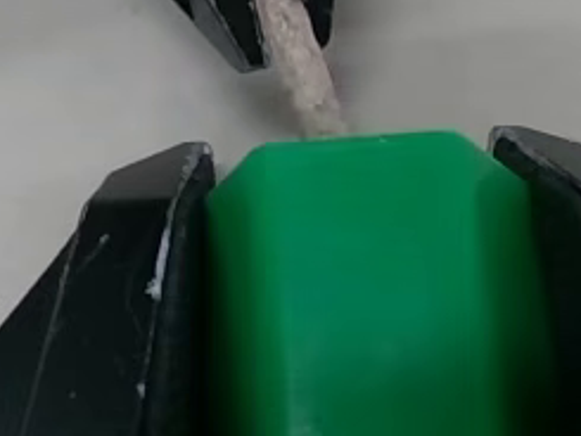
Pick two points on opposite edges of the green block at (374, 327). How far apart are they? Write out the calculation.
Actual size ≈ 2.7 cm
Endpoints: (210, 331), (544, 323)
Apparent size = √((544 − 210)² + (331 − 323)²) = 334 px
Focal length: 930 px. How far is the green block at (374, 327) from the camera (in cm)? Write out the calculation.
Depth = focal length × actual size / apparent size = 930 × 2.7 / 334 = 7.5 cm
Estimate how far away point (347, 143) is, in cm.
8.2
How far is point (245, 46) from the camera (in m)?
0.100
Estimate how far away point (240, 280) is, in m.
0.076
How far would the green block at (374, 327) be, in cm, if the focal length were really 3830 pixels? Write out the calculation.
Depth = focal length × actual size / apparent size = 3830 × 2.7 / 334 = 31.0 cm
